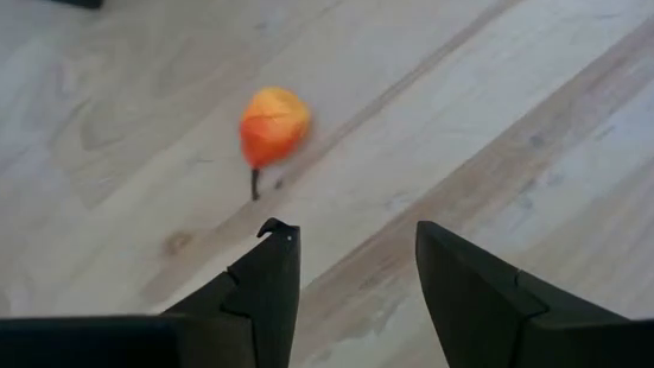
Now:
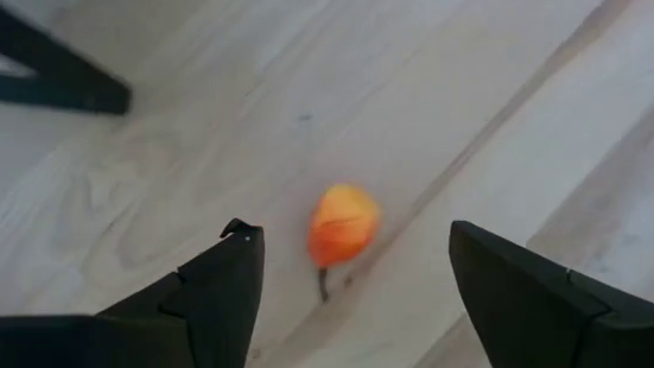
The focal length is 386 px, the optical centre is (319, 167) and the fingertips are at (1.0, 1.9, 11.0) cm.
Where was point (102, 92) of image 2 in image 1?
out of view
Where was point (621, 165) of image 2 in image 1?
[562, 106]
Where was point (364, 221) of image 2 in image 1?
[290, 120]
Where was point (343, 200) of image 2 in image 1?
[271, 98]
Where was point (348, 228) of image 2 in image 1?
[272, 124]
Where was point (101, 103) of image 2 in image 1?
out of view
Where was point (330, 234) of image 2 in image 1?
[255, 129]
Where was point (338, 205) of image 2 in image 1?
[266, 102]
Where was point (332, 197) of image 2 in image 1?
[263, 96]
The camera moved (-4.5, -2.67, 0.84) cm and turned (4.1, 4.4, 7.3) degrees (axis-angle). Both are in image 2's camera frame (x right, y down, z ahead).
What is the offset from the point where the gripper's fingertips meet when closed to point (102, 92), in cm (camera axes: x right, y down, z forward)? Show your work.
In image 1: out of view, so can't triangulate
Depth ≈ 17.0 cm
Right of the camera ≈ -9.7 cm
Down from the camera ≈ -3.4 cm
Offset = (right, down, depth) - fingertips = (-9.7, -3.4, 17.0) - (1.0, 1.9, 11.0) = (-10.7, -5.3, 6.0) cm
Between the fingers? no
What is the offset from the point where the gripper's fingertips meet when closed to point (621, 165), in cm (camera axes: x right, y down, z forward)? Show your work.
In image 1: (562, 106)
Lens distortion: small
Corrected for the turn = (562, 106) rotated by (-4.1, -4.4, -7.3) degrees = (513, 109)
Shift in x = 513 - 621 = -108 px
Pixels from centre = 513 - 319 = 194 px
Depth = (focal length × move right - pixels from centre × move ahead) / shift = (386 × (-4.5) - 194 × 0.84) / (-108) = (-1737 - 162.96) / (-108) = -1899.96 / (-108) = 17.6 cm
Right of the camera ≈ 14.0 cm
Down from the camera ≈ -0.1 cm
Offset = (right, down, depth) - fingertips = (14.0, -0.1, 17.6) - (1.0, 1.9, 11.0) = (13.0, -2.0, 6.6) cm
Between the fingers? no
